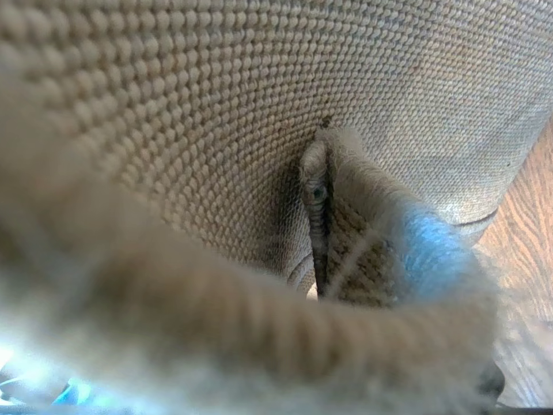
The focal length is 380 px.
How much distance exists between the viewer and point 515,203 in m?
0.395

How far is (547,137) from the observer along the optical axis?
1.096 ft

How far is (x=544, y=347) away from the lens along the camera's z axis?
561mm

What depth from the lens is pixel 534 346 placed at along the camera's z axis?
0.565 meters

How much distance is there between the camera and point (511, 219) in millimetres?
411

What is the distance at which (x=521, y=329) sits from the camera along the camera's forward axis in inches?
21.36
